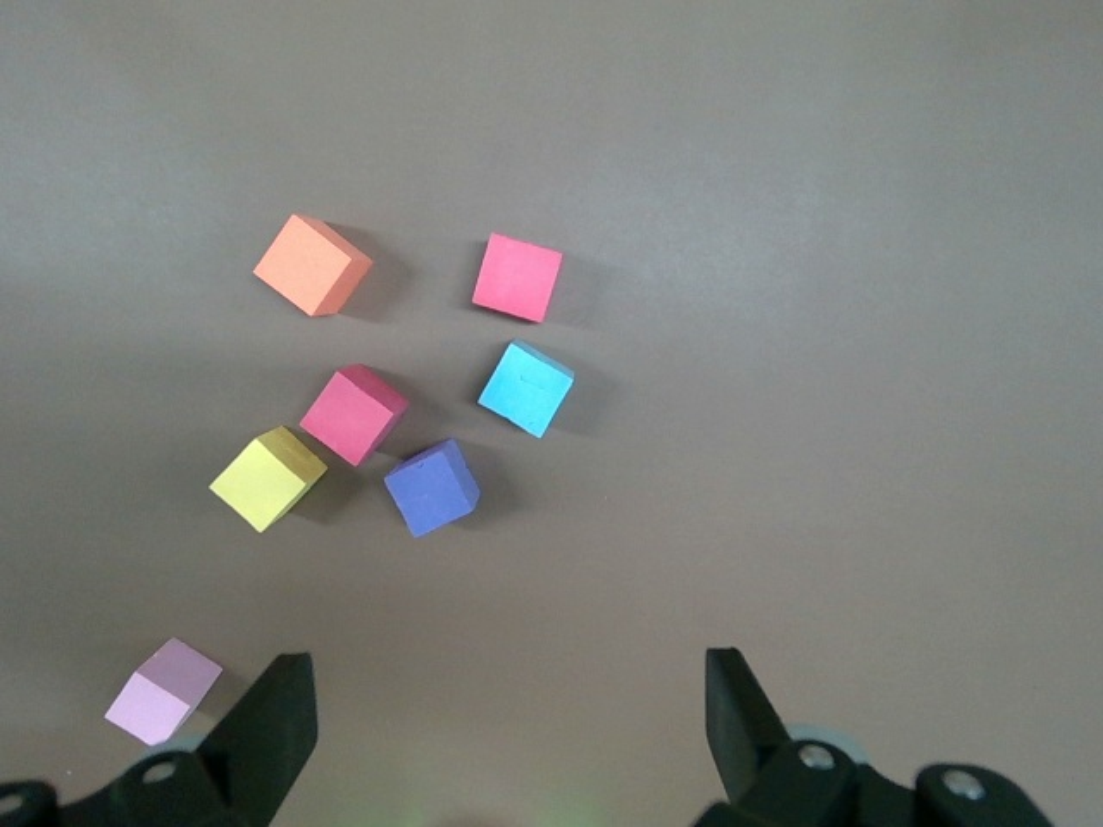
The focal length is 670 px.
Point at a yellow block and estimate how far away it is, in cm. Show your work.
Position in the image: (278, 469)
Edge pixels: (235, 509), (301, 443)
Size in pixels = sqrt((301 - 235)^2 + (509 - 443)^2) = 93 px
Physical size ≈ 7.9 cm
Distance = focal length * physical size / size in pixels = 670 * 7.9 / 93 = 56.9 cm
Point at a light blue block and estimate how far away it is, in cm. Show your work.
Position in the image: (526, 388)
Edge pixels: (494, 369), (559, 406)
Size in pixels = sqrt((559 - 494)^2 + (406 - 369)^2) = 75 px
Physical size ≈ 6.2 cm
Distance = focal length * physical size / size in pixels = 670 * 6.2 / 75 = 55.4 cm
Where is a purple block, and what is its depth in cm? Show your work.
Position in the image: (435, 490)
Edge pixels: (417, 456), (450, 521)
Size in pixels = sqrt((450 - 417)^2 + (521 - 456)^2) = 73 px
Physical size ≈ 6.2 cm
Distance = focal length * physical size / size in pixels = 670 * 6.2 / 73 = 56.9 cm
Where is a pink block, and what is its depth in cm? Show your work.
Position in the image: (519, 274)
Edge pixels: (481, 267), (552, 288)
Size in pixels = sqrt((552 - 481)^2 + (288 - 267)^2) = 74 px
Physical size ≈ 6.0 cm
Distance = focal length * physical size / size in pixels = 670 * 6.0 / 74 = 54.3 cm
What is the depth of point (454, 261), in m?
0.60
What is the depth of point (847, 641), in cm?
65.1
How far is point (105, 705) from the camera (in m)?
0.68
